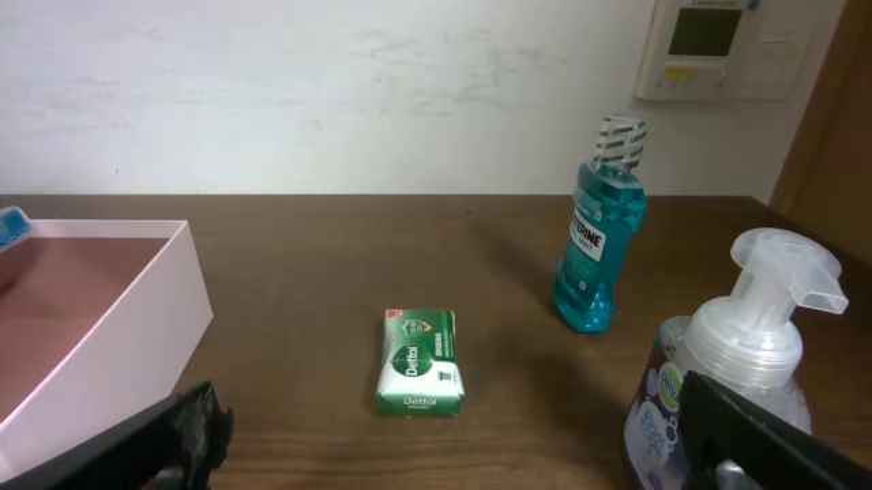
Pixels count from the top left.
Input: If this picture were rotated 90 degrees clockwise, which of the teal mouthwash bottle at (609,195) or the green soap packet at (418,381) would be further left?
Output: The green soap packet.
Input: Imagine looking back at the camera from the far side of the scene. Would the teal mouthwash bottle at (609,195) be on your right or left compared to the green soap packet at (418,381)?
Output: Left.
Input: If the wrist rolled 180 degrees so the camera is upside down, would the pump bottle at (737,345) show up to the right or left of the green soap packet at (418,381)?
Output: Left.
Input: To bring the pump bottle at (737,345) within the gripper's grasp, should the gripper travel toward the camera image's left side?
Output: No.
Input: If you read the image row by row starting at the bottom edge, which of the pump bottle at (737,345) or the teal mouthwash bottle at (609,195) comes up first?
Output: The pump bottle.
